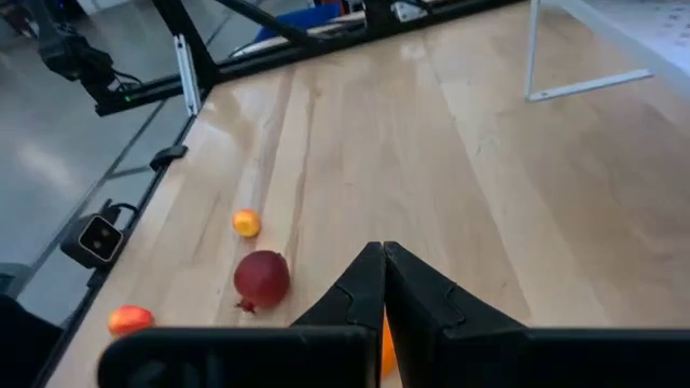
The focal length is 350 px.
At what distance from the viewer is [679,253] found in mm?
245

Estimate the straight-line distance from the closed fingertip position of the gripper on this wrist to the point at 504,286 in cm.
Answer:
19.7

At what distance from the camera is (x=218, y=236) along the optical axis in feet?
1.281

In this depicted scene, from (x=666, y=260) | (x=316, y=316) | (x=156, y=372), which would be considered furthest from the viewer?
(x=666, y=260)

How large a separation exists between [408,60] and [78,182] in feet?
8.736

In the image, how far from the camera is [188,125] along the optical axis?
0.616 metres

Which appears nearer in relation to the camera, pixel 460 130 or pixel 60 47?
pixel 460 130

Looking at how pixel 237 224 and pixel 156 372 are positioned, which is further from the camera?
pixel 237 224

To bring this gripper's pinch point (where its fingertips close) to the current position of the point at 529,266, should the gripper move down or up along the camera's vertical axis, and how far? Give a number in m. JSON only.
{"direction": "down", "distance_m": 0.037}

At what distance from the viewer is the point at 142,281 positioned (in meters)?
0.373

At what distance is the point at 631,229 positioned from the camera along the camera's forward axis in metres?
0.268

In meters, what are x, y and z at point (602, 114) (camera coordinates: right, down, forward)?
(0.271, -0.086, 0.363)

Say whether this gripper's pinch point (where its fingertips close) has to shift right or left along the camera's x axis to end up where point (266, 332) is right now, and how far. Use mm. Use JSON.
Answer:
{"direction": "left", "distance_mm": 18}

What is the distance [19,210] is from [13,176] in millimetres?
661

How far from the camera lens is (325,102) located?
54.0cm

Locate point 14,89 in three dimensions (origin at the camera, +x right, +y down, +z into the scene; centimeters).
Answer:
(-410.5, -130.9, 424.8)

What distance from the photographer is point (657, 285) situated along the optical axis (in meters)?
0.235

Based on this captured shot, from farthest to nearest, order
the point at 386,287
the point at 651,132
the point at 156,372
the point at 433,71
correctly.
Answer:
the point at 433,71
the point at 651,132
the point at 386,287
the point at 156,372

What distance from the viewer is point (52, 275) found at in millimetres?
1731

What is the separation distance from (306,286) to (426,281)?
25.1 centimetres

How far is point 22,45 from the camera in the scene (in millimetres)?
4359

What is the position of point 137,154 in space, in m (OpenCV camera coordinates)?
(-1.481, -0.291, 2.443)

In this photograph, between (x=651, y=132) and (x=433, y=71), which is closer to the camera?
(x=651, y=132)

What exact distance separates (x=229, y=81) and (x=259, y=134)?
0.259 metres

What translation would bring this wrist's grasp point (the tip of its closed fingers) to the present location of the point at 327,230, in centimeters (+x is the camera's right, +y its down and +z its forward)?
(-3.0, 1.7, 24.6)

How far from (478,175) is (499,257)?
0.099 metres

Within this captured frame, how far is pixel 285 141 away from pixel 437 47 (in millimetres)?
299
